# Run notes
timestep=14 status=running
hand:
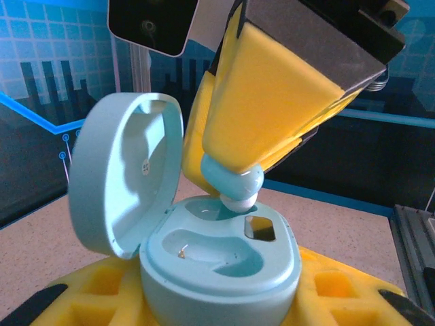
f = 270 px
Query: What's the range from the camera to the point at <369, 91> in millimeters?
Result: 574 millimeters
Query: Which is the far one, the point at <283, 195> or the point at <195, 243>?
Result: the point at <283, 195>
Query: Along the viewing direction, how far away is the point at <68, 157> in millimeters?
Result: 644 millimeters
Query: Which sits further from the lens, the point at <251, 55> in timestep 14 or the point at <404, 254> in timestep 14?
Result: the point at <404, 254> in timestep 14
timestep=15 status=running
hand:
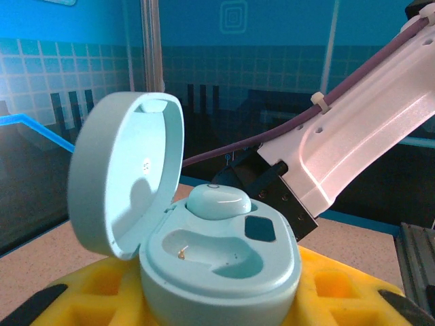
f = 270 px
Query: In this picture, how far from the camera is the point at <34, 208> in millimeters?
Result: 585 millimeters
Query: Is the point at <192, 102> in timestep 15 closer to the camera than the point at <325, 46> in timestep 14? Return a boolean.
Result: false
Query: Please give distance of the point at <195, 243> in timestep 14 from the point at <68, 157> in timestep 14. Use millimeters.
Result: 679 millimeters
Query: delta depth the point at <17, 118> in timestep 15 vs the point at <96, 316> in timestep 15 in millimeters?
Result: 463 millimeters
